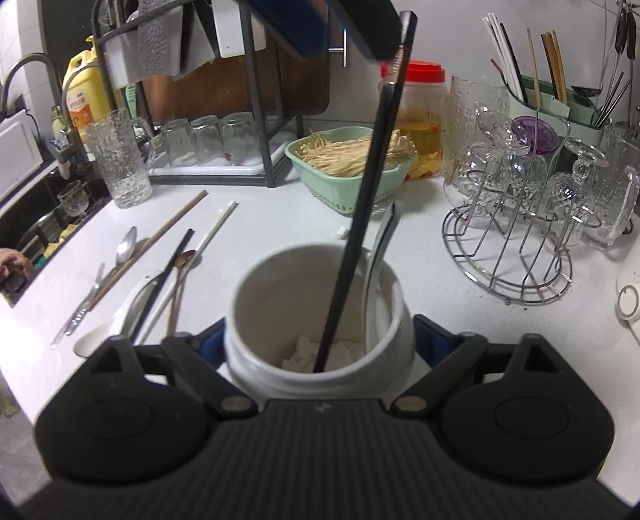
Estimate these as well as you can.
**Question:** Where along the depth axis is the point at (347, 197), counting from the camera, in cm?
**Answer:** 32.1

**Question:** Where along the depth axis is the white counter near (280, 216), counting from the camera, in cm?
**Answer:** 36.3

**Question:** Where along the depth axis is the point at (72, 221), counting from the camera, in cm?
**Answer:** 51.1

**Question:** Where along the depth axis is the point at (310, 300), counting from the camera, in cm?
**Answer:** 14.2

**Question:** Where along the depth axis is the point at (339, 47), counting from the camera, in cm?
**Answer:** 36.1

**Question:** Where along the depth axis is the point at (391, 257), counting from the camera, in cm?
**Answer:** 29.7

